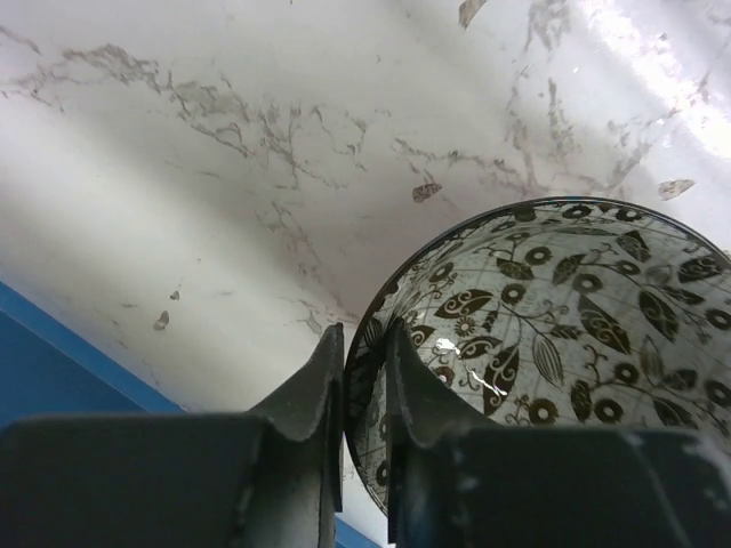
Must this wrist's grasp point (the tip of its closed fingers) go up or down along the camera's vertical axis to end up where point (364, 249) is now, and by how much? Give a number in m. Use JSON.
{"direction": "up", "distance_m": 0.029}

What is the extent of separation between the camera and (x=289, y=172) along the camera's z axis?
165 millimetres

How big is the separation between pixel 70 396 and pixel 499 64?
22.8 cm

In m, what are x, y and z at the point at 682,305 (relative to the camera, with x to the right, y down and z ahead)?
(0.096, 0.009, 0.138)

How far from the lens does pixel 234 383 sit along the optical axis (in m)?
0.206

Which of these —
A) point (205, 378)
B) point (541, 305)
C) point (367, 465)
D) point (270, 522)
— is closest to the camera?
point (270, 522)

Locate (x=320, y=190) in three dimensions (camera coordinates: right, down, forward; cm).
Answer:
(-1.9, -3.2, 16.6)

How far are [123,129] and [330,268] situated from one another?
9.3cm

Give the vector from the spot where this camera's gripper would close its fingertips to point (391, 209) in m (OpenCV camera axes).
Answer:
(0.009, -0.043, 0.017)

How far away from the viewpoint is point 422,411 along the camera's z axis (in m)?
0.076

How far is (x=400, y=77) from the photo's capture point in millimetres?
148

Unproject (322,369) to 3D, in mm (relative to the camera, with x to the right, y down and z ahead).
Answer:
(-11, 21, 100)

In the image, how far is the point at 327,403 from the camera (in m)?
0.082

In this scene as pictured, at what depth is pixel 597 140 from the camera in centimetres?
15.0

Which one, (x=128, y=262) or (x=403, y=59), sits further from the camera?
(x=128, y=262)

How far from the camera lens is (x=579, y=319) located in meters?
0.158

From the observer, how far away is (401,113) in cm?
15.3

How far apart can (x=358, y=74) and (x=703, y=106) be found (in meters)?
0.112

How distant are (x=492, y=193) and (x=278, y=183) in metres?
0.079

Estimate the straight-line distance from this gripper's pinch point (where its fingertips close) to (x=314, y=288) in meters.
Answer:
0.042

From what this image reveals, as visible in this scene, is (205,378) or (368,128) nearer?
(368,128)

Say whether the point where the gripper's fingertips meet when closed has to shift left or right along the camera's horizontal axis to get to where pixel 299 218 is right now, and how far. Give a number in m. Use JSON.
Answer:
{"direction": "left", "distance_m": 0.026}

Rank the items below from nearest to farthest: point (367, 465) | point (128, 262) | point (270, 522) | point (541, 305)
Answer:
1. point (270, 522)
2. point (367, 465)
3. point (541, 305)
4. point (128, 262)

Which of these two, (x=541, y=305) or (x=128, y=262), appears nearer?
(x=541, y=305)

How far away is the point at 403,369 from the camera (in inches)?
3.95

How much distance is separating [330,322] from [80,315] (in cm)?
11.5

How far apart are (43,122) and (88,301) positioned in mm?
75
